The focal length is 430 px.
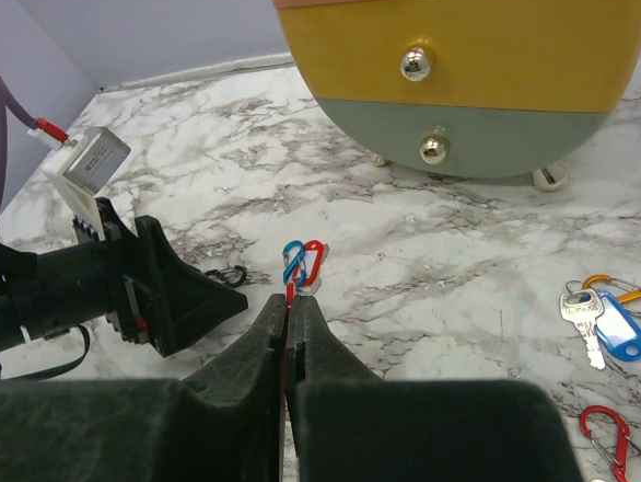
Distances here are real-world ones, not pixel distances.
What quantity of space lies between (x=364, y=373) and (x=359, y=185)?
353mm

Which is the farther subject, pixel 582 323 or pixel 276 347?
pixel 582 323

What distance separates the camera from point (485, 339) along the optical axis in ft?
0.984

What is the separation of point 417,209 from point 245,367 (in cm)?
32.1

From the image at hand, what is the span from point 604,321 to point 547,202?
0.106m

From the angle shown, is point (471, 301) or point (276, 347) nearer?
point (276, 347)

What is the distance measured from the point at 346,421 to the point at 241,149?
525 mm

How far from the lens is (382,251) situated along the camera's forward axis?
1.221ft

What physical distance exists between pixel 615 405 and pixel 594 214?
14.0cm

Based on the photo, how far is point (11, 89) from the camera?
0.714 meters

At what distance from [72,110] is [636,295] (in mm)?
907

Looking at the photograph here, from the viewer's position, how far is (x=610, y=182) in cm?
33.2

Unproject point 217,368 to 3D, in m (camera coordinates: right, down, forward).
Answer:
(-0.020, 0.025, 0.083)

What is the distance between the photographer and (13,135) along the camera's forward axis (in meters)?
0.717

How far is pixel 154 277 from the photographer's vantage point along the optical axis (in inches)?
11.40

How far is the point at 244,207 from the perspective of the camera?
46.8 centimetres

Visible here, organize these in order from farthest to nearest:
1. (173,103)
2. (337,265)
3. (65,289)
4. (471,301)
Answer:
(173,103)
(337,265)
(471,301)
(65,289)

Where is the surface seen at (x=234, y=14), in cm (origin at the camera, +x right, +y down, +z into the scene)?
(-12.2, -32.0, 61.1)

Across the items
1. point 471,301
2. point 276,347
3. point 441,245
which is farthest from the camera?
point 441,245

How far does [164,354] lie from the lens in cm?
30.3

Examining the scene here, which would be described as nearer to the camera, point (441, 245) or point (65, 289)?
point (65, 289)

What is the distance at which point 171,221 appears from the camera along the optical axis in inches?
19.73

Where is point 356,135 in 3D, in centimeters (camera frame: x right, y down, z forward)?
(3.1, -9.3, 38.3)
